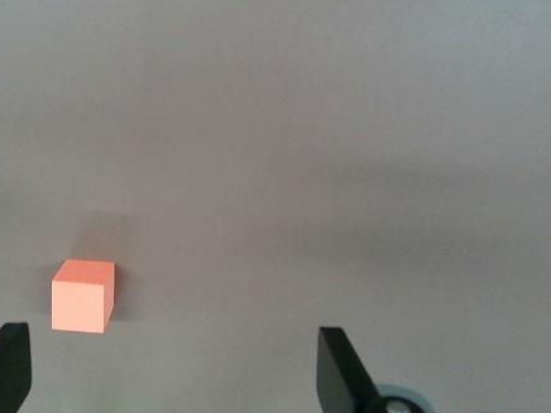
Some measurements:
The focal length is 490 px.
To centre the orange block located at (84, 297) in a zoomed-in view, which direction should the view window pan, right or left? -> left
Which vertical edge of the frame is the closest one to the orange block located at (84, 297), right or left? -> left
